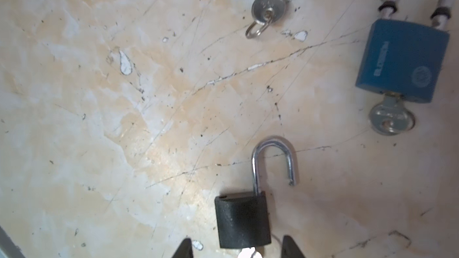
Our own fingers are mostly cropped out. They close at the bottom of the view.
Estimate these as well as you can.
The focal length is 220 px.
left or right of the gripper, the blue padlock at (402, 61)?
Confirmed: right.
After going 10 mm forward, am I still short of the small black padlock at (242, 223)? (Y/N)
Y
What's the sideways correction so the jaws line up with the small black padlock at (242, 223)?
Around 6 mm right.
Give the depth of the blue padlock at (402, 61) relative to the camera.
Approximately 114 mm.
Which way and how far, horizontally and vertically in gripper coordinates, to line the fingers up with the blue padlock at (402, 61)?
It's 89 mm right and 65 mm up.
